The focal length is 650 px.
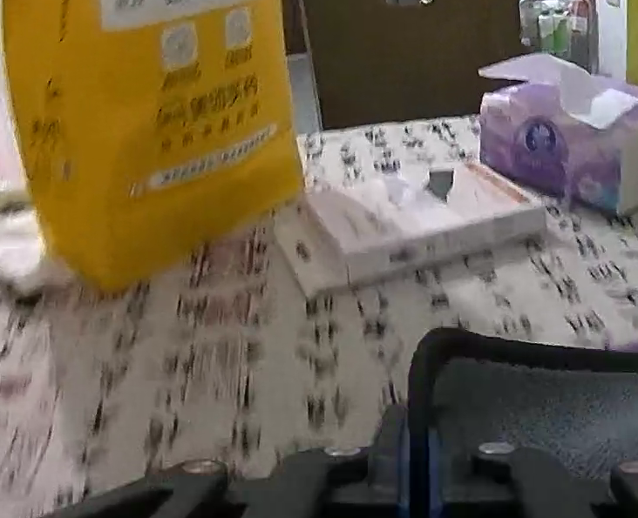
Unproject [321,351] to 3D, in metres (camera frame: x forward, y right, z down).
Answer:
(0.327, 0.001, 0.046)

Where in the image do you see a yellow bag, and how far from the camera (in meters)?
(154, 30), 0.342 meters

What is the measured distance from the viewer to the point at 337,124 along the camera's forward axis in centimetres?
120.2

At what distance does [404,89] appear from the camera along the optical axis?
3.837ft

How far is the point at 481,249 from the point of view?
0.39m

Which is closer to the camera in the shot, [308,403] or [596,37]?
[308,403]

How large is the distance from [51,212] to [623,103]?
39.1cm

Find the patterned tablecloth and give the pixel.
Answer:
(119, 378)

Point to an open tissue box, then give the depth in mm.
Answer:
(581,143), 402 mm

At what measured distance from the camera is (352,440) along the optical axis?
269 mm

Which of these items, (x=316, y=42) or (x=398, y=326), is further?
(x=316, y=42)

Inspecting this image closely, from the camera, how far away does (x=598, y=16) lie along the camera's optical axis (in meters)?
1.87

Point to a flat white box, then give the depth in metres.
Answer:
(416,221), 0.386 metres

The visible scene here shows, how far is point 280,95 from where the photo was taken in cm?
44.9

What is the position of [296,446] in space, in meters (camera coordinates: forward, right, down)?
(0.270, -0.011, 0.079)

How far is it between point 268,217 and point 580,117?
22.9 centimetres

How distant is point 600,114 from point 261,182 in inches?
9.23

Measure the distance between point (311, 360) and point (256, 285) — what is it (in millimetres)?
87

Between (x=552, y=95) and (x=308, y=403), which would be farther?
(x=552, y=95)

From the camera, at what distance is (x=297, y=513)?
0.08 metres

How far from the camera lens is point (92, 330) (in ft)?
1.22
